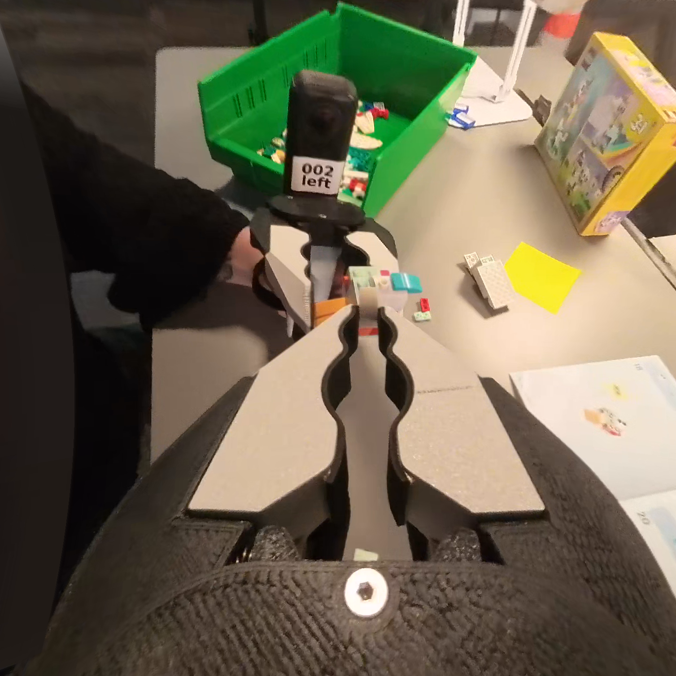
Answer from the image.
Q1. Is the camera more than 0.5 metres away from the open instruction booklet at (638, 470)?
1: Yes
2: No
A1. 2: No

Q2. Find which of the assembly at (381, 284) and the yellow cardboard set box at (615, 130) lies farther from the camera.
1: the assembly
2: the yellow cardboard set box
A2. 2: the yellow cardboard set box

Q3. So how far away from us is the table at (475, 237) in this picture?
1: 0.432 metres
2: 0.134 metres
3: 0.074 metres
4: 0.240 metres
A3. 1: 0.432 metres

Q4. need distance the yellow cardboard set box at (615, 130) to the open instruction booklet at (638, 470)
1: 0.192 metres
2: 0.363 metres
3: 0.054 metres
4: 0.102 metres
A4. 2: 0.363 metres

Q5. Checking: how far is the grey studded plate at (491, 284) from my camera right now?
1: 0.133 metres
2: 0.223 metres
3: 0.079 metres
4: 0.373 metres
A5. 4: 0.373 metres

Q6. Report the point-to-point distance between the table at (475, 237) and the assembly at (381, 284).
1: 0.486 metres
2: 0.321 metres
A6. 2: 0.321 metres

